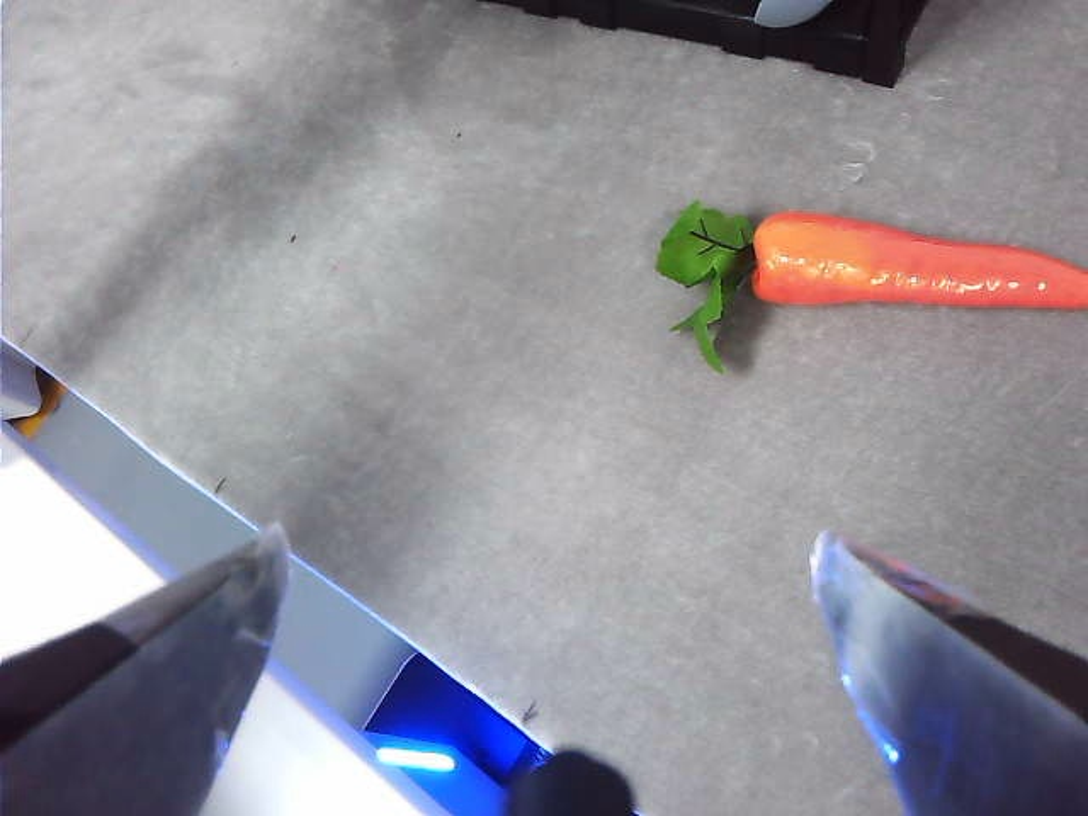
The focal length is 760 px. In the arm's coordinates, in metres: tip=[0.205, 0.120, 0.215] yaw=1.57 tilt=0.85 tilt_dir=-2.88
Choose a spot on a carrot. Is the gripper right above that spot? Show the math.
Carrot: pixel (920, 272)
Where the gripper would land: (694, 679)
Offset right in the image ≈ 0.107 m
Offset up in the image ≈ 0.153 m
Image right, in the arm's axes = (cos(yaw), sin(yaw)) = (cos(1.57), sin(1.57)) = (0.001, 1.000)
Image up, in the arm's axes = (-sin(yaw), cos(yaw)) = (-1.000, 0.001)
Move = offset right × image right + offset up × image up = 0.107 × (0.001, 1.000) + 0.153 × (-1.000, 0.001) = (-0.153, 0.107) m
Goal = tip + move = (0.205, 0.120) + (-0.153, 0.107) = (0.052, 0.227) m
Length of the move = √((-0.153)² + 0.107²) = 0.187 m
Lined up (within 0.02 m)? 0.187 ≥ 0.02, so no
